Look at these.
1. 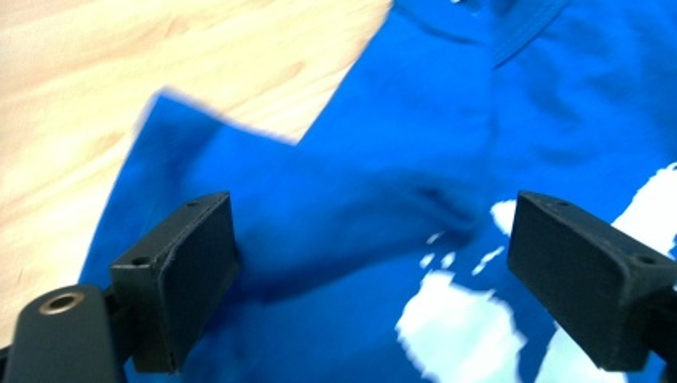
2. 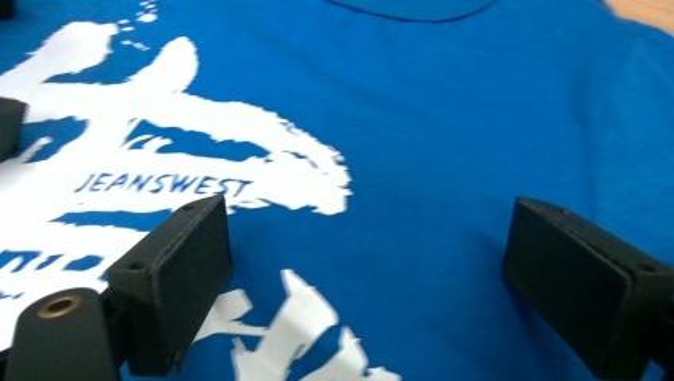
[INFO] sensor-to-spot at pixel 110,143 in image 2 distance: 12.2 cm.
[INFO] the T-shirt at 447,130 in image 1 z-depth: 11.6 cm.
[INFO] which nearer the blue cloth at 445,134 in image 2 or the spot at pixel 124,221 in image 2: The spot at pixel 124,221 in image 2.
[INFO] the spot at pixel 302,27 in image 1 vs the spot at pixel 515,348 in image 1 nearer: The spot at pixel 515,348 in image 1.
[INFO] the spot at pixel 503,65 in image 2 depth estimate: 14.5 cm.
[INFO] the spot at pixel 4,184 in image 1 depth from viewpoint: 13.7 cm.
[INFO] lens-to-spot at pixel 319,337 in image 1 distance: 8.4 cm.
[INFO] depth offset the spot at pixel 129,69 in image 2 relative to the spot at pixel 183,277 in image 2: 7.3 cm.
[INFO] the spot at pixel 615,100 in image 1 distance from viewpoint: 13.0 cm.
